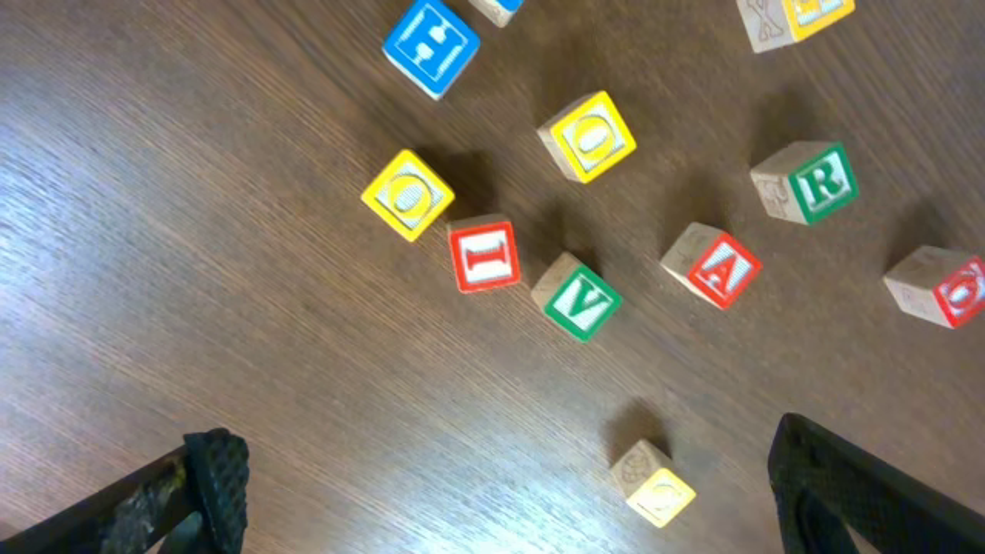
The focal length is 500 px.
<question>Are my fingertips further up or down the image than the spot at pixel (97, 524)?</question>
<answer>In the image, the fingertips appear further up.</answer>
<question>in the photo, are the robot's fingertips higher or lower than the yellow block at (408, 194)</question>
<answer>The robot's fingertips are lower in the photo.</answer>
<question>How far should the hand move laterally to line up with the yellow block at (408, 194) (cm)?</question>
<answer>It's 3.7 centimeters to the left.</answer>
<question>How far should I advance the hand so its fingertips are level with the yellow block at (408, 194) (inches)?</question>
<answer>Around 5.7 inches forward.</answer>
